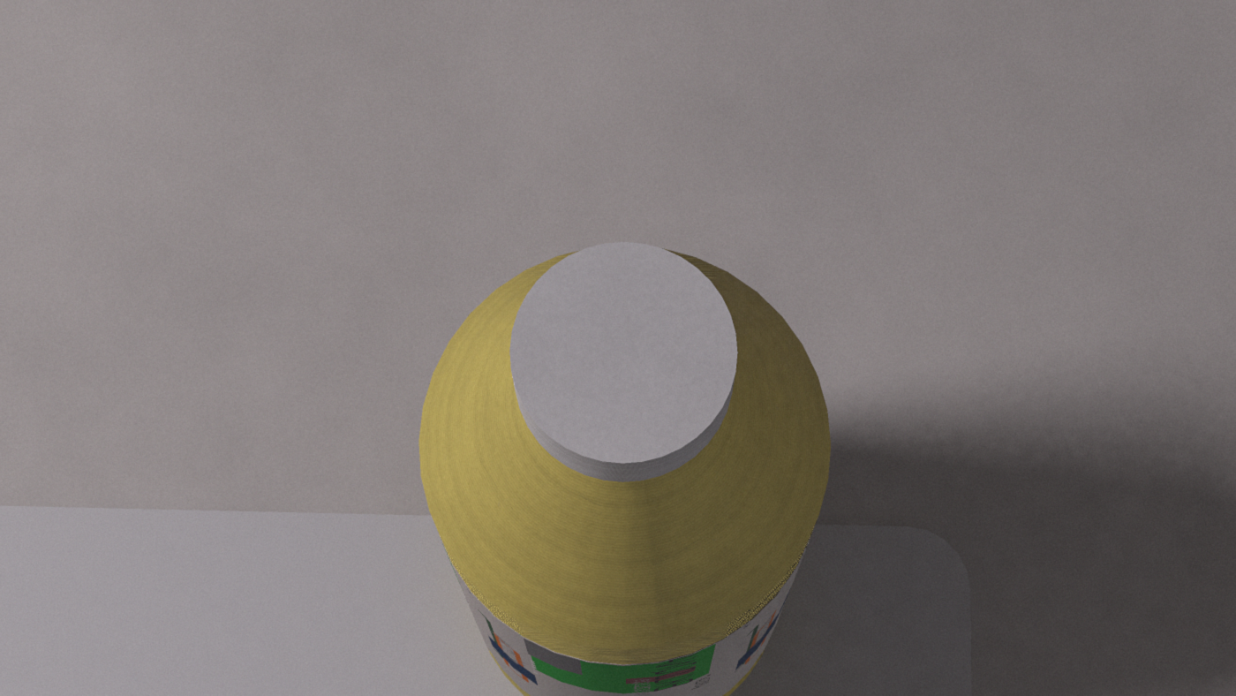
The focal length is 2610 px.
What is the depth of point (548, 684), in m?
0.467
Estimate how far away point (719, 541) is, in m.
0.379
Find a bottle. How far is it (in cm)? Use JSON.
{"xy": [625, 472], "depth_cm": 34.6}
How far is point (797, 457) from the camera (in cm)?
38.9
